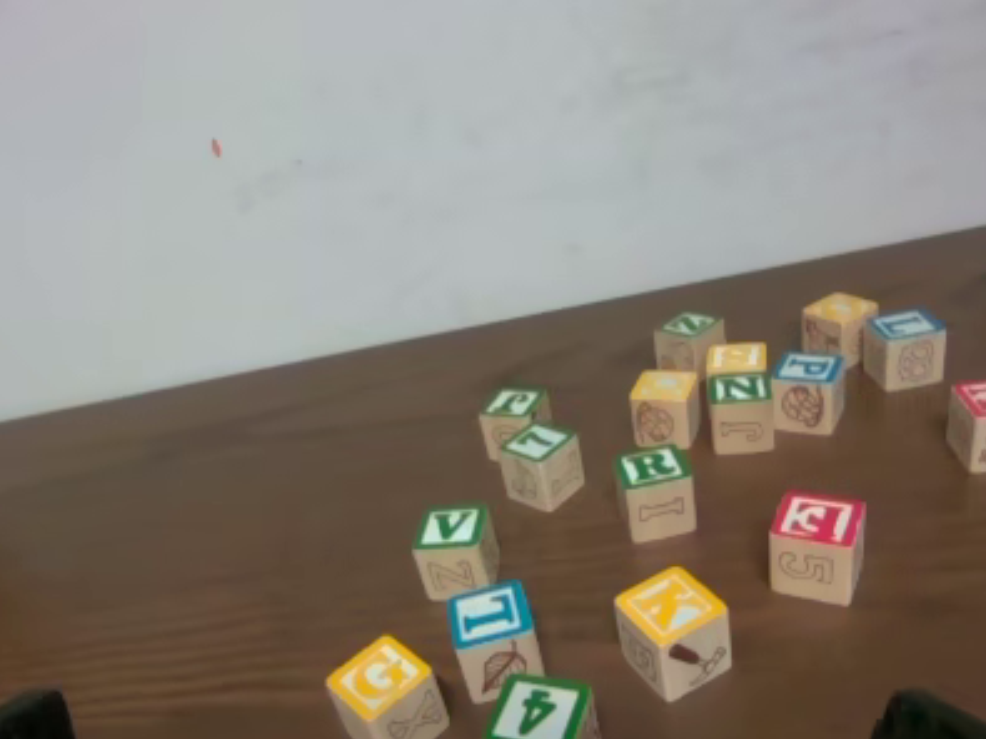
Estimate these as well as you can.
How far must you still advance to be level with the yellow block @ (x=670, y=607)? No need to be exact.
Close to 16 centimeters.

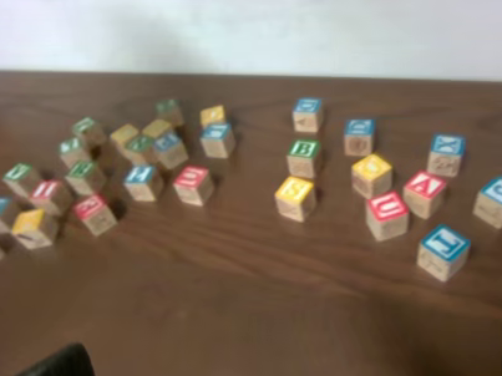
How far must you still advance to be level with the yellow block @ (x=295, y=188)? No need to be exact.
Close to 31 centimeters.

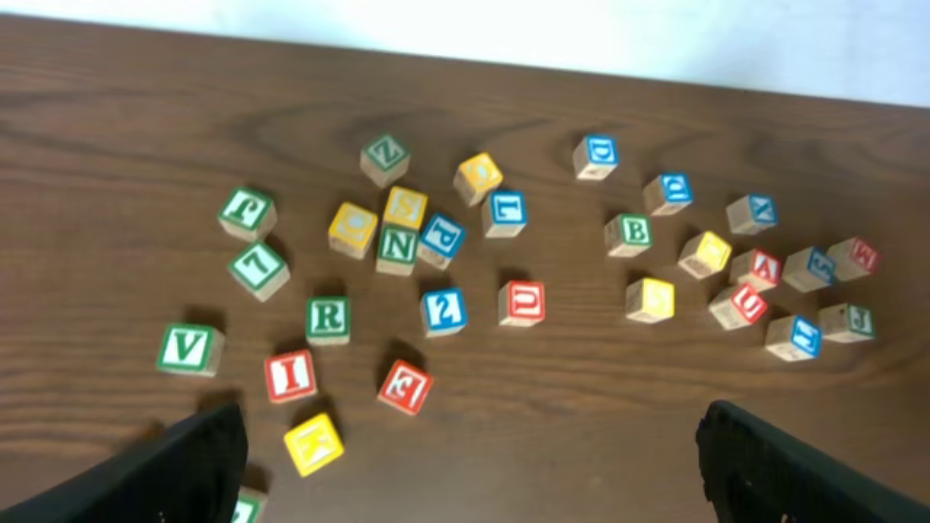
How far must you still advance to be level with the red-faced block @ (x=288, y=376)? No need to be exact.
Close to 18 centimeters.

